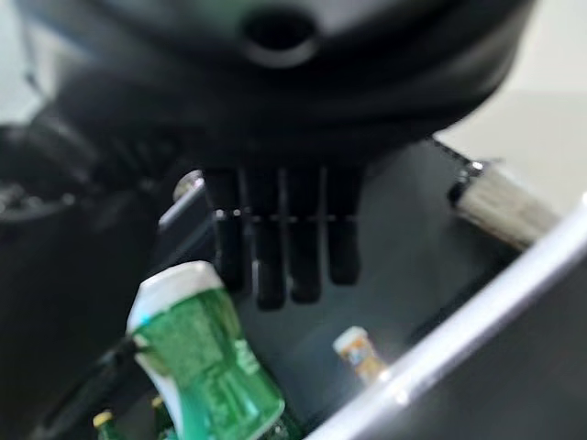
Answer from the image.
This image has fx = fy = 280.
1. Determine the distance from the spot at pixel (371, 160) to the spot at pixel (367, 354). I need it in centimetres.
39.7 centimetres.
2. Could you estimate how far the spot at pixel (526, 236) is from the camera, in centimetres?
33.0 centimetres.
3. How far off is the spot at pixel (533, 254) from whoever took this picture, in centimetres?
26.2 centimetres.
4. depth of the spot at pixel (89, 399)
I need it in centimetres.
7.2 centimetres.
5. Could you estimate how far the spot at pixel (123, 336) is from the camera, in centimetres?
6.9 centimetres.
